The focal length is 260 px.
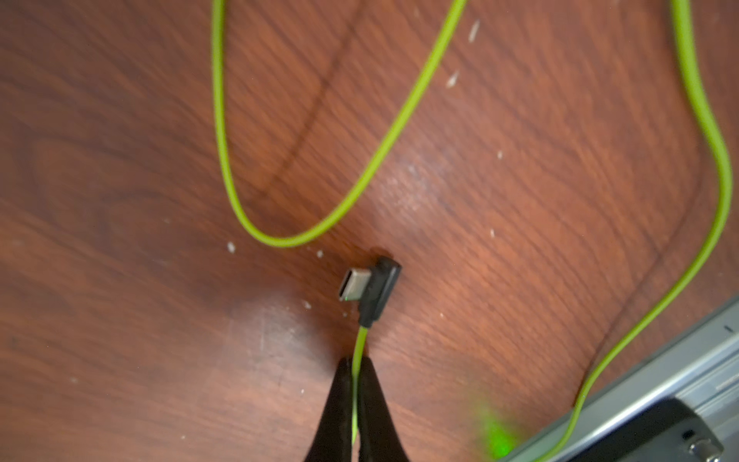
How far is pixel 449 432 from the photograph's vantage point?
123 mm

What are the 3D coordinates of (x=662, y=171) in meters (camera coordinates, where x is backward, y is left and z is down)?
(-0.081, -0.096, -0.016)

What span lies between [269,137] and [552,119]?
7.3 centimetres

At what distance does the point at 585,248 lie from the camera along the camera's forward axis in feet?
0.292

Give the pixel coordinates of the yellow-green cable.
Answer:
(360, 343)

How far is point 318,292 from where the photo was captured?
7.9 cm

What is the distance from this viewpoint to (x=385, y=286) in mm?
74

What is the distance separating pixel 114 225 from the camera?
0.063m

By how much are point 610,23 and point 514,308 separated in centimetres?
8.1

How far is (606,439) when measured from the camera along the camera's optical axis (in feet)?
0.481

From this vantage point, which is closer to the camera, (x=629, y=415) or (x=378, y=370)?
(x=378, y=370)

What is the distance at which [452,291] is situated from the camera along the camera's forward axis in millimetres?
88

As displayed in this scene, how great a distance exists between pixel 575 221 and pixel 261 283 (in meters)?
0.100

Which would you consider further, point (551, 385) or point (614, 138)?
point (551, 385)

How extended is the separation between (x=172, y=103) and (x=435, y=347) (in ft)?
0.343

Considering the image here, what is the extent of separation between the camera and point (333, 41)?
0.181 feet

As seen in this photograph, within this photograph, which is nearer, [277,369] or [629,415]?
[277,369]

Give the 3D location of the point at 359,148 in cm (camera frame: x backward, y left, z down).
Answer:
(-6.5, -0.1, -1.8)
